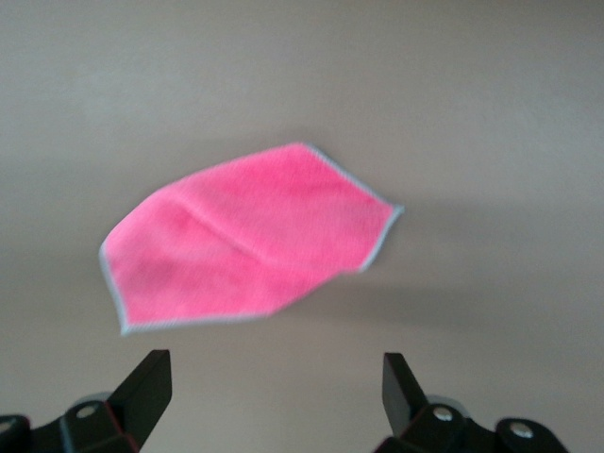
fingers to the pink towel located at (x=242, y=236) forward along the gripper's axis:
5.8in
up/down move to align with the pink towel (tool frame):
Up 1.4in
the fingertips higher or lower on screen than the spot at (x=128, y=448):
Higher
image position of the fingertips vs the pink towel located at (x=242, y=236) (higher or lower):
Lower
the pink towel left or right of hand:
Left
